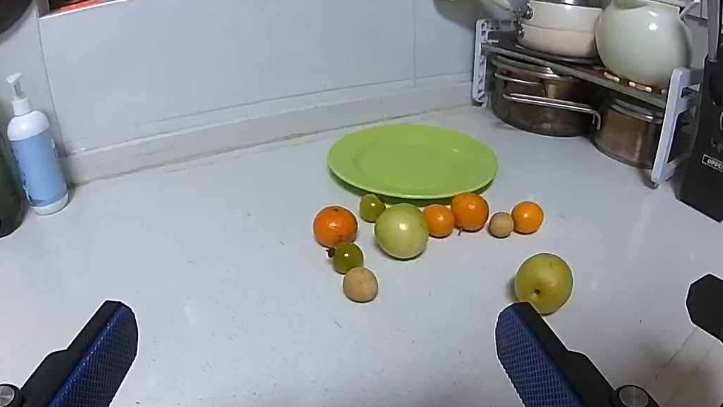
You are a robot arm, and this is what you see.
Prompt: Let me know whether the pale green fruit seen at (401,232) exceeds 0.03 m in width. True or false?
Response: True

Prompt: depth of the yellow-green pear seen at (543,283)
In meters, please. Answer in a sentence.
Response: Along the camera's viewing axis, the yellow-green pear seen at (543,283) is 0.292 m out.

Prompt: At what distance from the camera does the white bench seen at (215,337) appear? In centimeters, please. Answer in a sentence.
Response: Measured from the camera, the white bench seen at (215,337) is 31.4 cm away.

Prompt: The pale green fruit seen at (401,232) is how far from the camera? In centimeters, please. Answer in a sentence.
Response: The camera sees the pale green fruit seen at (401,232) at a depth of 37.5 cm.

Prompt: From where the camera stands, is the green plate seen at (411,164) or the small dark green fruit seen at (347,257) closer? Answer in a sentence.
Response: Comparing the green plate seen at (411,164) with the small dark green fruit seen at (347,257), the nearer to the camera is the small dark green fruit.

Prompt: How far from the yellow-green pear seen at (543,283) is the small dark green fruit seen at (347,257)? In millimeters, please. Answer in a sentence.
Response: A straight line from the small dark green fruit seen at (347,257) to the yellow-green pear seen at (543,283) would be 166 mm long.

